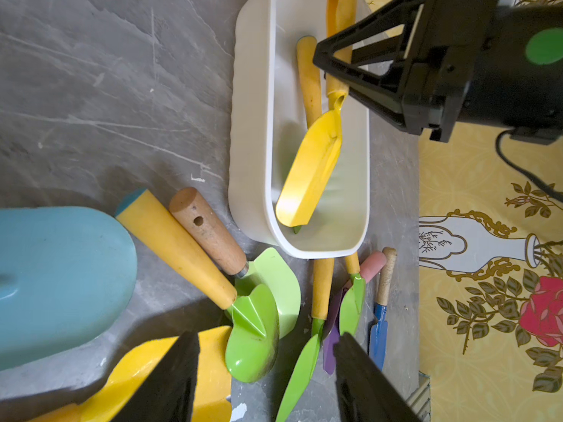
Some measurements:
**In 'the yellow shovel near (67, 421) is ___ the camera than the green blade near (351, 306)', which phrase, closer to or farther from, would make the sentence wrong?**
Farther from

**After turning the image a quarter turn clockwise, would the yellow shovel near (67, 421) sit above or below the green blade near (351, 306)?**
Above

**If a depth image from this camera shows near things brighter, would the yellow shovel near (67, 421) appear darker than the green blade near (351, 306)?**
No

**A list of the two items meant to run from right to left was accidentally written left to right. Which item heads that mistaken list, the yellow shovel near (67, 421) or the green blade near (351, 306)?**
The yellow shovel

